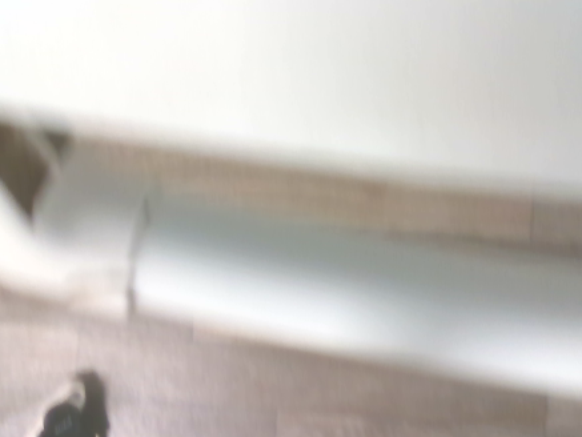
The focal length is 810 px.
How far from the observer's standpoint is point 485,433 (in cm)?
80.4

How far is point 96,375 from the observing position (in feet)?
2.756

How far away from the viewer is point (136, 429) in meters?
0.842

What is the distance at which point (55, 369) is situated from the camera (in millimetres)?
845

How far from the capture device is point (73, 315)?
0.836 m

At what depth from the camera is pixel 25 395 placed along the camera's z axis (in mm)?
851

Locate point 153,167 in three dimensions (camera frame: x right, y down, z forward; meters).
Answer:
(-0.139, -0.052, 0.818)

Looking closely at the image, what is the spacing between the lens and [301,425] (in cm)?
82.3

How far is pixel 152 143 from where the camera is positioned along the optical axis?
2.677 feet

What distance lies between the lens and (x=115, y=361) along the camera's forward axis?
83.7cm
